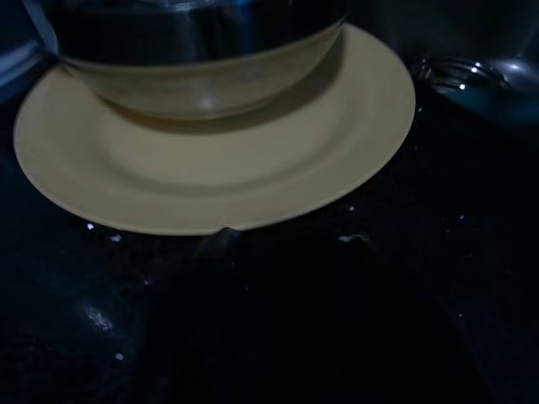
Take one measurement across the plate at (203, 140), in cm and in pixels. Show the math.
True size ~ 19.2 cm
Opposite edges: (21, 167), (413, 110)
Size in pixels = sqrt((413 - 21)**2 + (167 - 110)**2) = 396 px
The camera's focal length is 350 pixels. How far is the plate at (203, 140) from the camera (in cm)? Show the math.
Distance = focal length * true size / size in pixels = 350 * 19.2 / 396 = 17.0 cm
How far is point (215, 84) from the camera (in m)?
0.148
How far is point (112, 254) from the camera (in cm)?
14.0
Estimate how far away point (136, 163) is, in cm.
17.2
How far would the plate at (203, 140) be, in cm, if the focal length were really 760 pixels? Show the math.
Distance = focal length * true size / size in pixels = 760 * 19.2 / 396 = 36.8 cm
